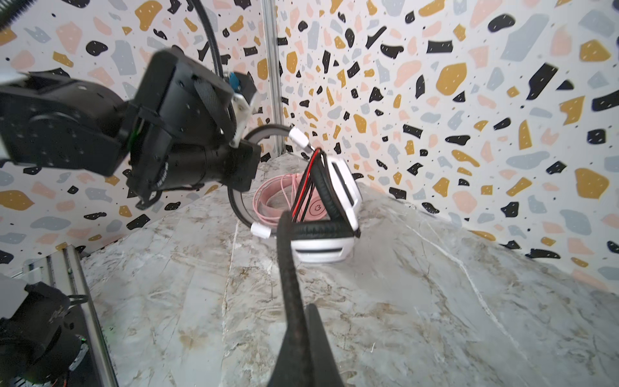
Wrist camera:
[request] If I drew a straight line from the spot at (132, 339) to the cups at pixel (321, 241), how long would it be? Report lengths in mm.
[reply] 393 mm
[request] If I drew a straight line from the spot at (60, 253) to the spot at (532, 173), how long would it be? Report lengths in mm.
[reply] 1121 mm
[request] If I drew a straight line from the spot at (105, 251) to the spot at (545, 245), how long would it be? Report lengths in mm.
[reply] 1060 mm
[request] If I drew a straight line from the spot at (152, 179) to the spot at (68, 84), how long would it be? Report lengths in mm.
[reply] 99 mm
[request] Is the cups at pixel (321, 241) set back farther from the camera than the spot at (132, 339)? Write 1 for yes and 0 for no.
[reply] 0
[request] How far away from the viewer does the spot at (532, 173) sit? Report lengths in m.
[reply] 0.470 m
